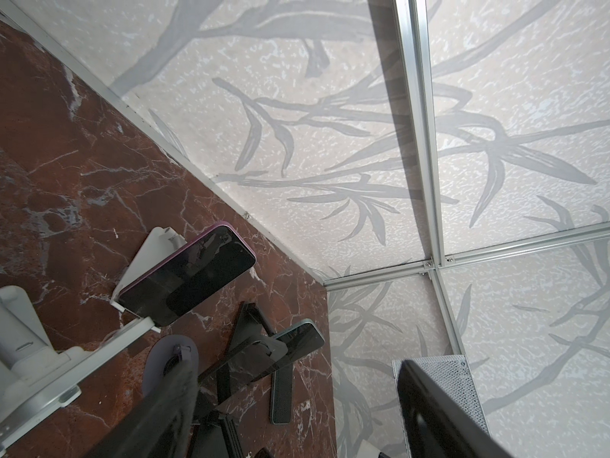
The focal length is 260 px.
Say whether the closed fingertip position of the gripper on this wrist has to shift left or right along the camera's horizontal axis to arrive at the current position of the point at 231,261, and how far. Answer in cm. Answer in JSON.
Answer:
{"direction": "left", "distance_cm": 8.3}

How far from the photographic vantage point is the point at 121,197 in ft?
1.071

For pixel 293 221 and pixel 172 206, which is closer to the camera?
pixel 172 206

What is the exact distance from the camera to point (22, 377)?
6.42 inches

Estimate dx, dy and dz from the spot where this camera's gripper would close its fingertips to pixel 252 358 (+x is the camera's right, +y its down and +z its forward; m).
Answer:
(-0.054, 0.080, 0.183)

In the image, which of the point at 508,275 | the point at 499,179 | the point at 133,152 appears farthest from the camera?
the point at 508,275

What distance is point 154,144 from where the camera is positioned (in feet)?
1.301

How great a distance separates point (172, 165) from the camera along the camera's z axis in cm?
41.7

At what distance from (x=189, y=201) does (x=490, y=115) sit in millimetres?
524

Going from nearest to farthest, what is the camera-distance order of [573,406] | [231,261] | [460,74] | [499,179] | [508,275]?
1. [231,261]
2. [460,74]
3. [499,179]
4. [573,406]
5. [508,275]

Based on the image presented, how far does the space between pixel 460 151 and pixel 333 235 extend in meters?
0.353

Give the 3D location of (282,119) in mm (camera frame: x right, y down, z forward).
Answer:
(-39, -171, 427)

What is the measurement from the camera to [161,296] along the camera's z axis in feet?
0.949

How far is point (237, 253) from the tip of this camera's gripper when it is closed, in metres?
0.217

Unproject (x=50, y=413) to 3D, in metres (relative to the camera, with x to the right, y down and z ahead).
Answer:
(-0.222, 0.150, 0.216)

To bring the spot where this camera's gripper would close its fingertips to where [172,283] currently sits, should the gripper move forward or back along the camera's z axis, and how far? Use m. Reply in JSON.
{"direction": "forward", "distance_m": 0.192}

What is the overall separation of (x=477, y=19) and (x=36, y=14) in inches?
21.16

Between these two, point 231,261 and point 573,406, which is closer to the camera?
point 231,261

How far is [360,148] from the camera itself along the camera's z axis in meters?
0.484

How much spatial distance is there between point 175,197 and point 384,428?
78.6cm

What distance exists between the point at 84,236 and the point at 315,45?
355 millimetres

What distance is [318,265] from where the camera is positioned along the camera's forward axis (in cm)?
87.4

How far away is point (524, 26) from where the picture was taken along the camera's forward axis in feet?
1.103

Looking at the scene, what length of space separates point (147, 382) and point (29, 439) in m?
0.103

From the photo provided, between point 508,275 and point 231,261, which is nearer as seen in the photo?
point 231,261

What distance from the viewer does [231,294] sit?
1.551 ft

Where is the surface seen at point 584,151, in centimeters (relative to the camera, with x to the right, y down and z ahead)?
(53.6, -13.9, 50.8)
